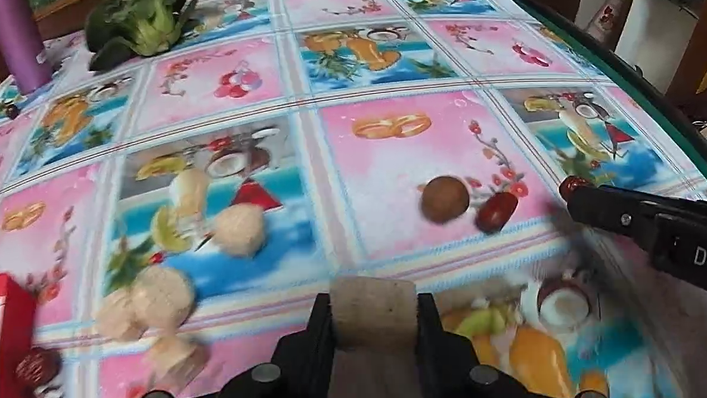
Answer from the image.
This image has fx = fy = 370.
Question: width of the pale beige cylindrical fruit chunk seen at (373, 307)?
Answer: 2.5 cm

